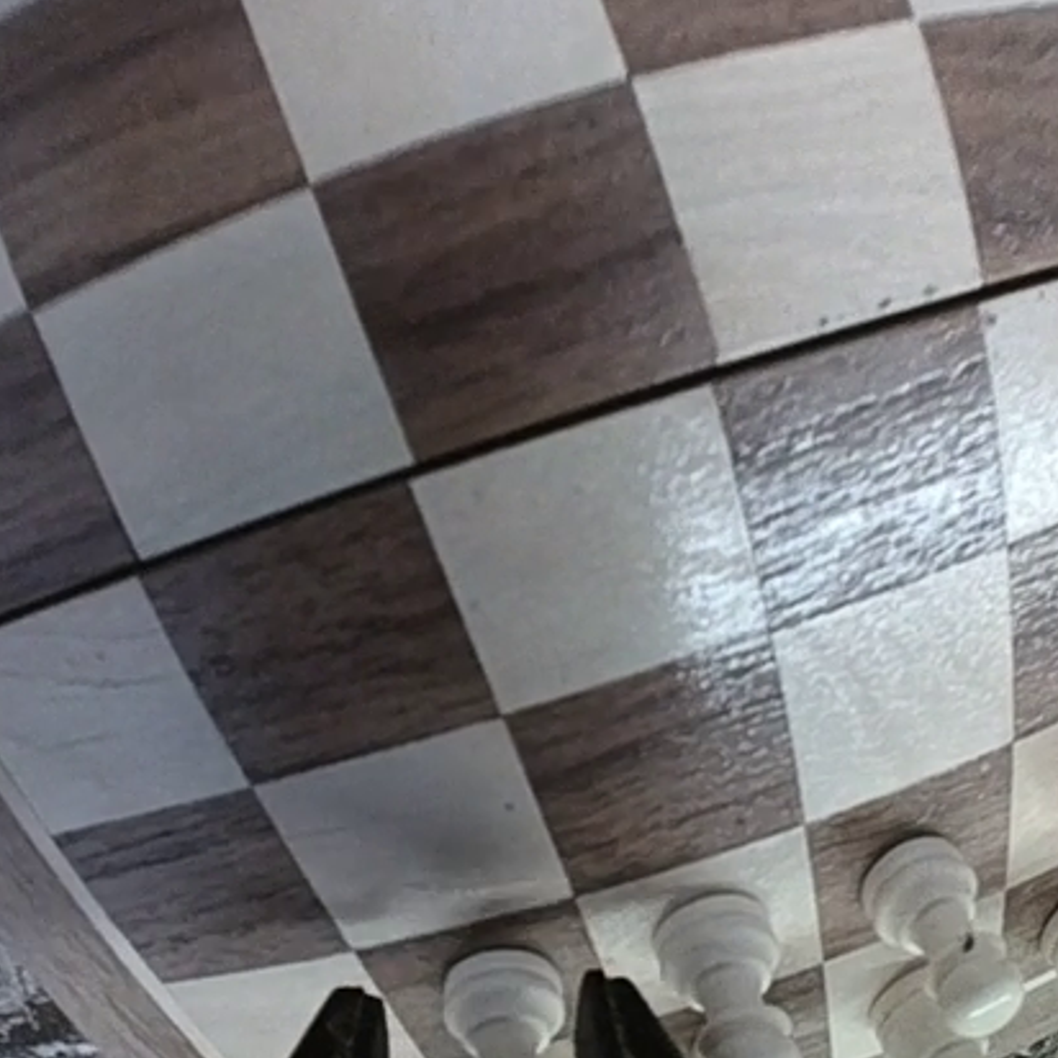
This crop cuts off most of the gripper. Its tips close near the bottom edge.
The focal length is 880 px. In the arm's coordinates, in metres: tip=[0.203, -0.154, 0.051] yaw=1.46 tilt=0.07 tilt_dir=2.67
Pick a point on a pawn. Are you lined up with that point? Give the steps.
Pawn: at (504, 997)
Spot straight below the gripper: (480, 926)
Error right in the image ≈ 0.003 m
Error up in the image ≈ -0.009 m
Image right, in the arm's axes = (cos(yaw), sin(yaw)) = (cos(1.46), sin(1.46)) = (0.111, 0.994)
Image up, in the arm's axes = (-sin(yaw), cos(yaw)) = (-0.994, 0.111)
Move = error right × image right + error up × image up = 0.003 × (0.111, 0.994) + (-0.009) × (-0.994, 0.111) = (0.009, 0.002) m
Goal = tip + move = (0.203, -0.154) + (0.009, 0.002) = (0.212, -0.152) m
Length of the move = √(0.009² + 0.002²) = 0.009 m
Lined up (within 0.02 m)? 0.009 < 0.02, so yes
